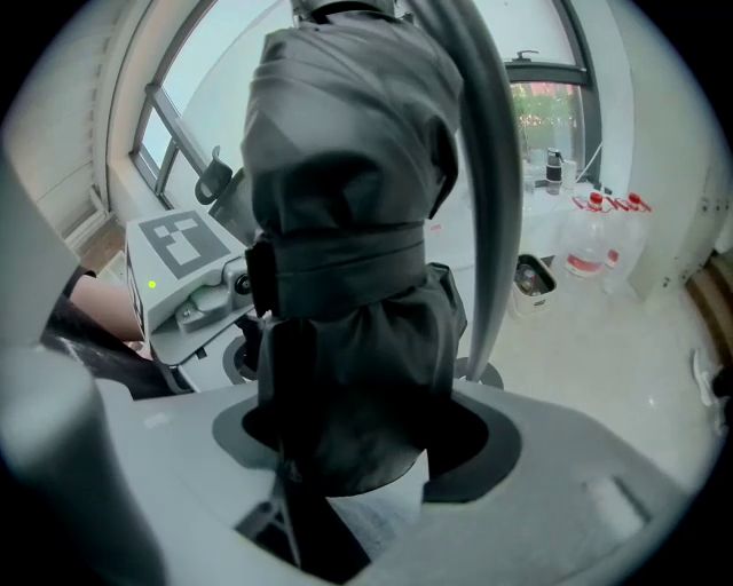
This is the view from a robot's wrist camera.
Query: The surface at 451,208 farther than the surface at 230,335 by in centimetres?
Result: 34.5
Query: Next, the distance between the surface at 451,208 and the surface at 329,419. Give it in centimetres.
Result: 55.1
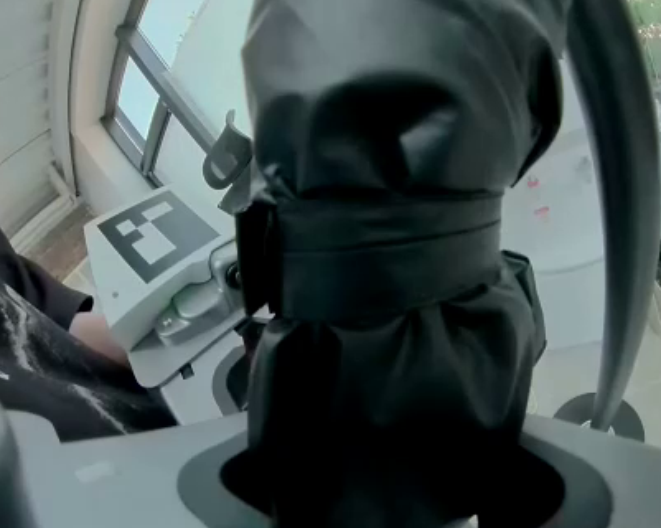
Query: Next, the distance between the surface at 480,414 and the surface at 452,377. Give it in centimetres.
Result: 1.7
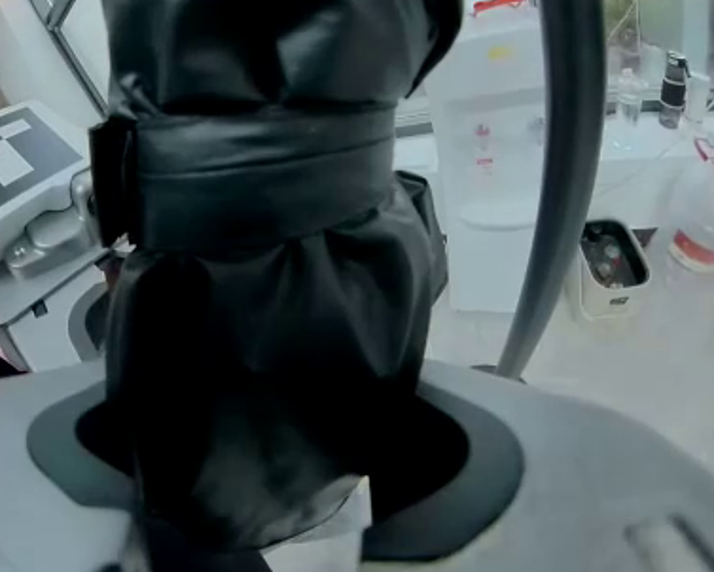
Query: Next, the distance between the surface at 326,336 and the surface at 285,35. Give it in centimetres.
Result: 6.9
